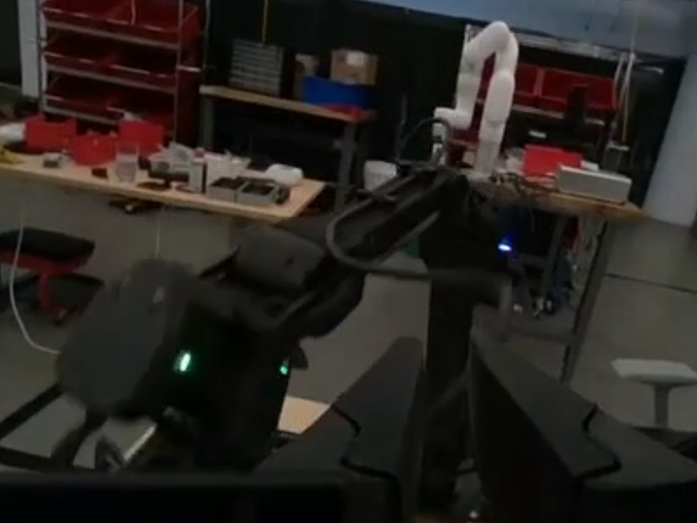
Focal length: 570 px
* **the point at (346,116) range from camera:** 4.492m.
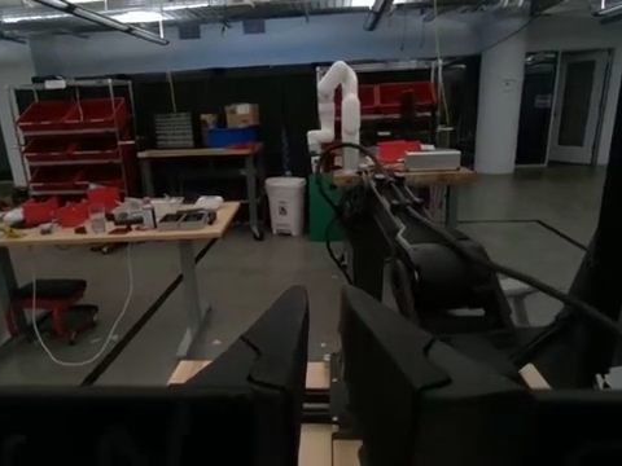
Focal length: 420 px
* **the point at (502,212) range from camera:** 4.919m.
